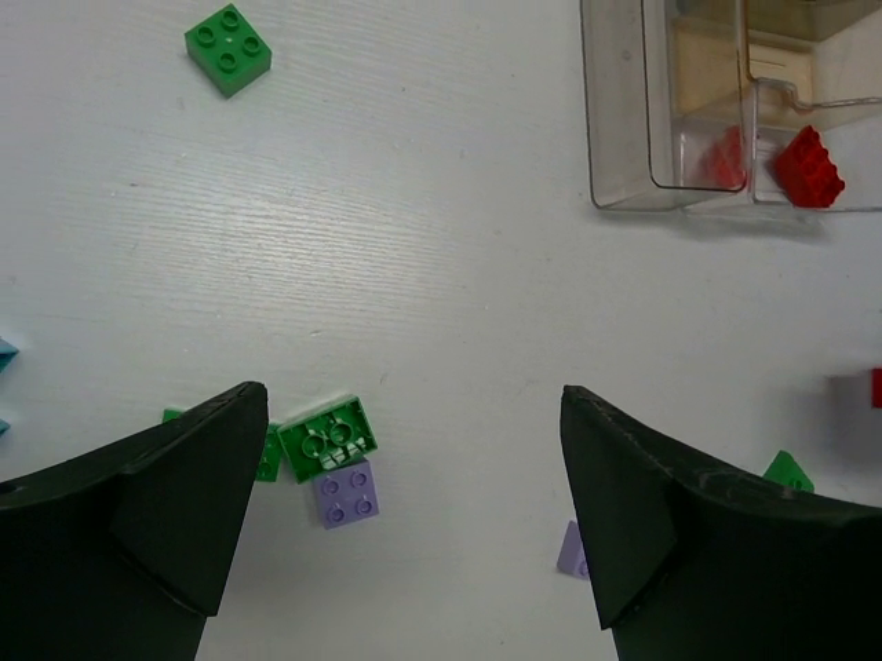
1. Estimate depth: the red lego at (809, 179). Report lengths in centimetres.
Roughly 41.7 cm from the viewpoint.
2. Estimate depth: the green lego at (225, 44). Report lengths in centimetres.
Roughly 28.2 cm from the viewpoint.
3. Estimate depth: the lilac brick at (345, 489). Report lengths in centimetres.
Roughly 30.1 cm from the viewpoint.
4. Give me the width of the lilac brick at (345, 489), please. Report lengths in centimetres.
Close to 3.2 cm.
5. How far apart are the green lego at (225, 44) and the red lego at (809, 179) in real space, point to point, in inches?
16.8 in or so.
